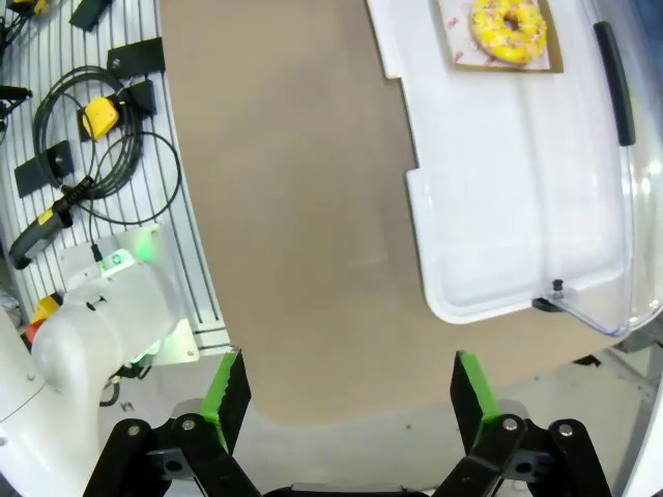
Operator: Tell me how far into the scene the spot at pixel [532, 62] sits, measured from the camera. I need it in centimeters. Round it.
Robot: About 35 cm from the camera.
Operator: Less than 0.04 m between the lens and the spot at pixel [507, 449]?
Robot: No
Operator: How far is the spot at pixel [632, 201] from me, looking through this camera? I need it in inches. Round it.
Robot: About 15 in from the camera.
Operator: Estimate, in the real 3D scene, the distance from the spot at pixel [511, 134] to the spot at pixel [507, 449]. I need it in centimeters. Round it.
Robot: roughly 39 cm
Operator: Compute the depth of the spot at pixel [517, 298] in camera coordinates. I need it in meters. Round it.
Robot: Close to 0.41 m.
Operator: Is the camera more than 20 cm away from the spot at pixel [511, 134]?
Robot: Yes
